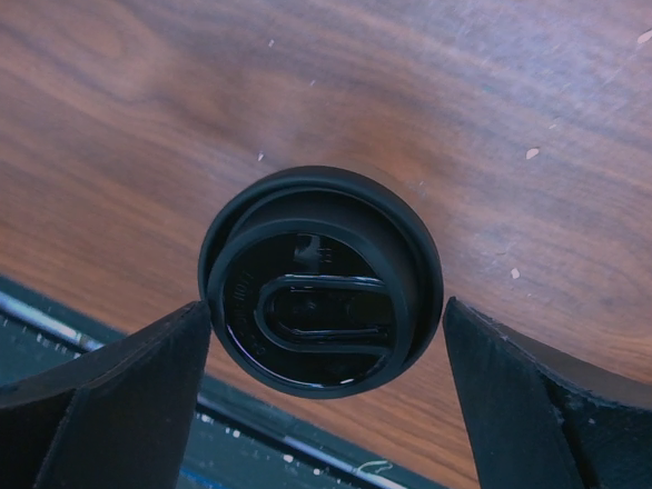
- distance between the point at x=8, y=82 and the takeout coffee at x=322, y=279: 9.1 inches.
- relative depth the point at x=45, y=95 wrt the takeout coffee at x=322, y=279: 4.4 inches.
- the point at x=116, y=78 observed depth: 9.2 inches.
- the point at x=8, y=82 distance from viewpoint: 9.6 inches.
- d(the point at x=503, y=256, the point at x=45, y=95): 10.5 inches.
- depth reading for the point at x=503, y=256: 9.2 inches.
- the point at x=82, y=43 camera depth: 9.1 inches.
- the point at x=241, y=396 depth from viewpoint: 12.0 inches.
